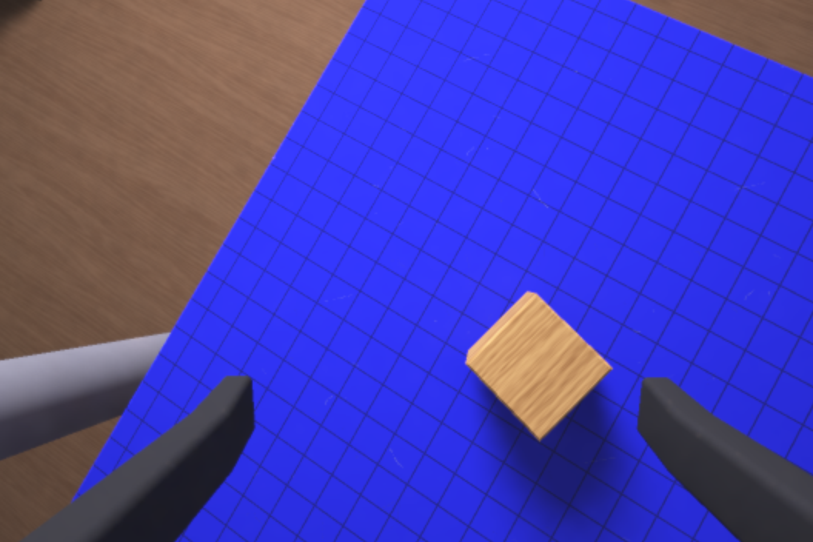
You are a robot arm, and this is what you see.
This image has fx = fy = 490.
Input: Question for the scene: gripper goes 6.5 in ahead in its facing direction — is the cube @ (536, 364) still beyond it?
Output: Nope.
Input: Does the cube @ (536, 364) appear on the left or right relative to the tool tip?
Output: Right.
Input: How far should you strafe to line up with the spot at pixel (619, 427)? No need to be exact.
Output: 12 cm to the right.
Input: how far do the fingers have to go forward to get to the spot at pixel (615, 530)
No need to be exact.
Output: ~13 cm.
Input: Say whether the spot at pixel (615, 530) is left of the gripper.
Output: Nope.
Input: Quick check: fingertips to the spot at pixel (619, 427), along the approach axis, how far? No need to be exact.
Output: ~15 cm.
